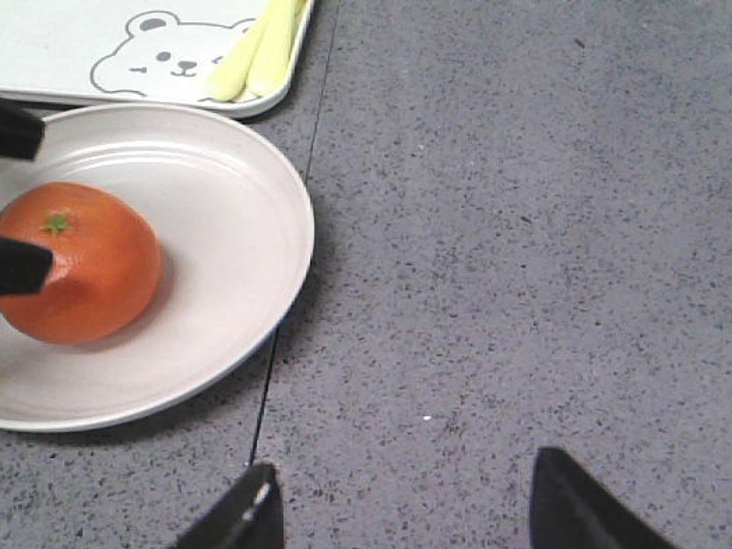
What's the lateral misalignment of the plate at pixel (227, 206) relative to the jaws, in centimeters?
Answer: 9.4cm to the left
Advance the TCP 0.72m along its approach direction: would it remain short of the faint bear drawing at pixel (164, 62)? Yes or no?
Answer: No
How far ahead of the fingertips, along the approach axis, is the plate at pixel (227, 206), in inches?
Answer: 10.4in
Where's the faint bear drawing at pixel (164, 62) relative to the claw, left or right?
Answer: Left
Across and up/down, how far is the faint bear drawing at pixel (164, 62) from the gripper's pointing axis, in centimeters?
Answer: 15.3cm to the left and 7.1cm up
